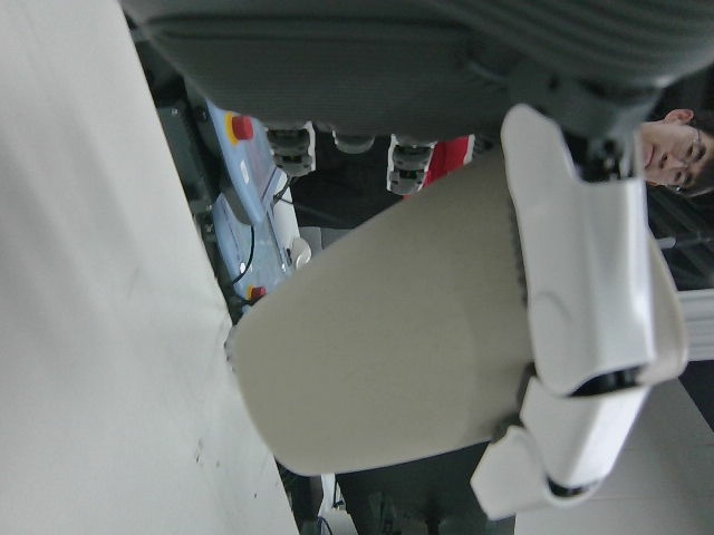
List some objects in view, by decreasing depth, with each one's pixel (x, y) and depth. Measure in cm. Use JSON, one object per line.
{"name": "red object", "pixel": [241, 126], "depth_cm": 54.2}
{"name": "red emergency stop button", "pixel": [239, 127], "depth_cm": 54.2}

